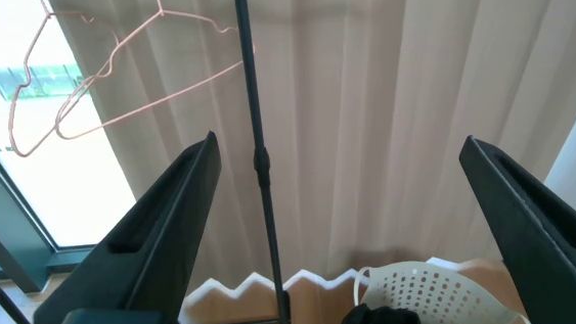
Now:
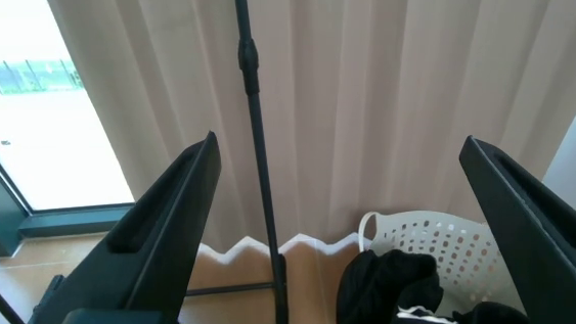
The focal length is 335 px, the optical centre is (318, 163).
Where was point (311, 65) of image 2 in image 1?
[314, 140]
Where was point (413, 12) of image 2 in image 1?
[405, 100]
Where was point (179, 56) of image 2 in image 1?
[196, 137]
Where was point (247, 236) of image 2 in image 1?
[254, 272]
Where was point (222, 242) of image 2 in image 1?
[232, 278]
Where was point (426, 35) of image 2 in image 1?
[416, 116]
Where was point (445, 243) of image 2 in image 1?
[431, 288]
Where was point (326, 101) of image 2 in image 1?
[327, 169]
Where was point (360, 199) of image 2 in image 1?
[358, 243]
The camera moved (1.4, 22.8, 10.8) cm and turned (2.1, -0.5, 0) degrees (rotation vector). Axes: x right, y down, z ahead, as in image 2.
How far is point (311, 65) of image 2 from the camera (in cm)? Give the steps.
In image 1: (314, 140)
Lens distortion: small
Corrected for the turn = (314, 140) rotated by (-2.1, 0.5, 0) degrees = (317, 152)
Shift in y = 152 − 65 = 87 px
Pixels from centre = 152 − 163 = -11 px
Depth = (focal length × move down − pixels from centre × move ahead) / shift = (335 × 22.8 − (-11) × 10.8) / 87 = (7638 − (-118.8)) / 87 = 7756.8 / 87 = 89.2 cm
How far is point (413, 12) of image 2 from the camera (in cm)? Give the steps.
In image 1: (405, 100)
Lens distortion: small
Corrected for the turn = (405, 100) rotated by (-2.1, 0.5, 0) degrees = (408, 113)
Shift in y = 113 − 12 = 101 px
Pixels from centre = 113 − 163 = -50 px
Depth = (focal length × move down − pixels from centre × move ahead) / shift = (335 × 22.8 − (-50) × 10.8) / 101 = (7638 − (-540)) / 101 = 8178 / 101 = 81.0 cm
